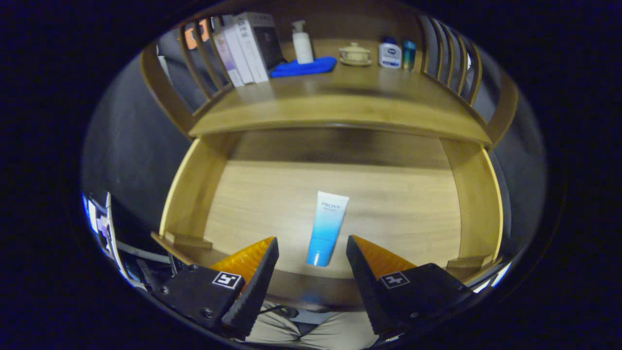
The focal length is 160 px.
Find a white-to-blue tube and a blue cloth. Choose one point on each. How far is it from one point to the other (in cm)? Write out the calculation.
White-to-blue tube: pixel (327, 228), depth ≈ 20.2 cm
Blue cloth: pixel (303, 67), depth ≈ 26.1 cm
Offset in the image plane ≈ 36.2 cm
Depth offset = 26.1 − 20.2 = 5.9 cm
Total distance = √(offset in the image plane² + depth offset²) = √(36.2² + 5.9²) = 36.7 cm
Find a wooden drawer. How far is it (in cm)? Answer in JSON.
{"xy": [194, 195], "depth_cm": 21.2}
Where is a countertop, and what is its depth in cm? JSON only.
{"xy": [340, 104], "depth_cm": 17.9}
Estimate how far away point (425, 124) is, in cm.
14.6
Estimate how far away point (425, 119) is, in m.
0.152
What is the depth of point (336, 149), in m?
0.288
